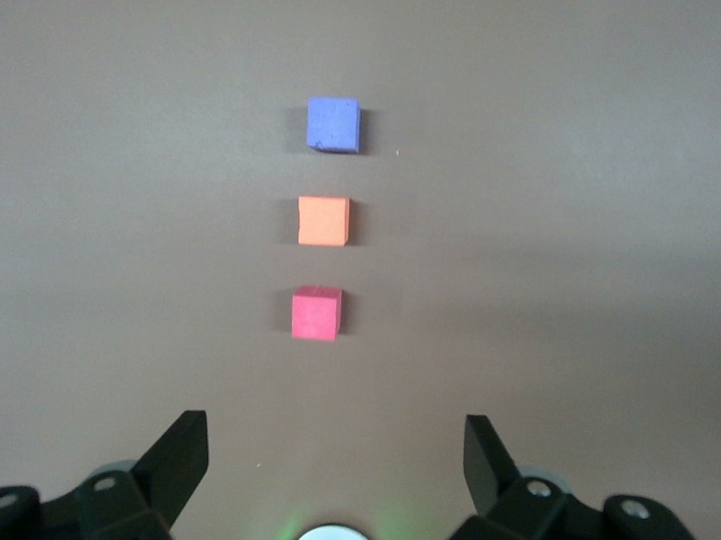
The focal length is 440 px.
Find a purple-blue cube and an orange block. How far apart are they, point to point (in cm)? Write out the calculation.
Purple-blue cube: at (334, 117), depth ≈ 53.4 cm
Orange block: at (323, 214), depth ≈ 55.1 cm
Difference in the image plane ≈ 11.8 cm
Depth difference = 55.1 - 53.4 = 1.7 cm
Distance = sqrt(difference in the image plane^2 + depth difference^2) = sqrt(11.8^2 + 1.7^2) = 11.9 cm
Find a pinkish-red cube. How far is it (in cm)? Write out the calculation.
Position in the image: (317, 304)
Opposite edges: (315, 338), (317, 286)
Span in pixels = sqrt((317 - 315)^2 + (338 - 286)^2) = 52 px
Real span ≈ 7.4 cm
Distance from the camera = focal length * real span / span in pixels = 440 * 7.4 / 52 = 62.6 cm
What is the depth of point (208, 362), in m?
0.668
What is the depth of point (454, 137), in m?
0.584
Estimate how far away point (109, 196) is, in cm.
62.5
